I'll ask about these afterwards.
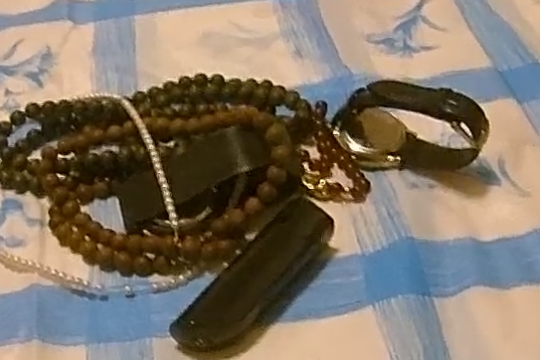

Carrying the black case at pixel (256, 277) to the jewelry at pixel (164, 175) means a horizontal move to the left in the frame.
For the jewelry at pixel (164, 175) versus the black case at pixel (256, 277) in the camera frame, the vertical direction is up.
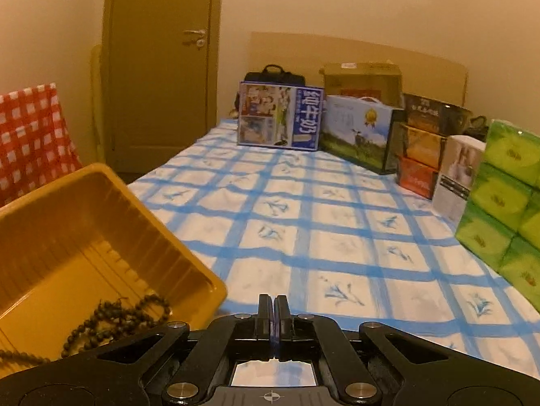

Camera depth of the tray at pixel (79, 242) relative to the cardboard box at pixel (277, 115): closer.
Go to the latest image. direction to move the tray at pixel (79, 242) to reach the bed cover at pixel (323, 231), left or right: right
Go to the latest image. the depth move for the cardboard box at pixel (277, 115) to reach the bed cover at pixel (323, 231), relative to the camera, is closer
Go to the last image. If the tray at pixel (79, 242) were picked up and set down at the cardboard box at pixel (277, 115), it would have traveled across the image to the right.
